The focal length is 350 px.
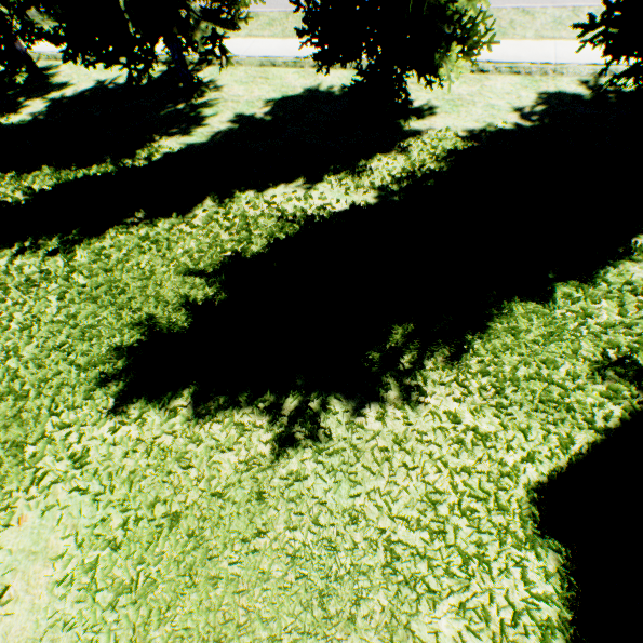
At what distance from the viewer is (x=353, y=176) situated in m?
6.56

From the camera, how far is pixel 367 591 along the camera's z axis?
2517 millimetres

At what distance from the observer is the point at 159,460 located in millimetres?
3253

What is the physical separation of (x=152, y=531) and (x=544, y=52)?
1173 cm

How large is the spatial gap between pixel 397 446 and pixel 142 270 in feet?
13.7

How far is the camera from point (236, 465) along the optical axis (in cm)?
314

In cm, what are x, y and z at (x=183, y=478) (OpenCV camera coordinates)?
(-128, 145, 316)

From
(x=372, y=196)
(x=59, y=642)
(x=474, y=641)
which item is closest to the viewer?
(x=474, y=641)

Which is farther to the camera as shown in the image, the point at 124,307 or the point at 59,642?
the point at 124,307

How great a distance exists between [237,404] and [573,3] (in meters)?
13.7

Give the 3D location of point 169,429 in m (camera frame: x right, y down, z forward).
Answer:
(-1.55, 1.10, 3.48)

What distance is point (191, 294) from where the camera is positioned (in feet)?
15.1

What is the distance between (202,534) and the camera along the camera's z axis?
2894 millimetres

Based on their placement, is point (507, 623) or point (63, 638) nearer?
point (507, 623)

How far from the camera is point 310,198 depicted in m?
5.97

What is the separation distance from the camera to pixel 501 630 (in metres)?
2.36

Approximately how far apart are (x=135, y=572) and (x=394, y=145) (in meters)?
7.67

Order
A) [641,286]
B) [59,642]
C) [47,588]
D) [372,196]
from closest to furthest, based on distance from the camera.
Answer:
1. [59,642]
2. [47,588]
3. [641,286]
4. [372,196]

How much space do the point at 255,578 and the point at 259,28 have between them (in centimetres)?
1389

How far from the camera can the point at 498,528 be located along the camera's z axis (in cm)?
273

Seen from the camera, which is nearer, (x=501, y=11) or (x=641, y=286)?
(x=641, y=286)

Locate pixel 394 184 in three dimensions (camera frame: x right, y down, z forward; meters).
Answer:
(1.32, -2.46, 6.28)

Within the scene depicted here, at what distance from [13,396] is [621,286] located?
23.1ft
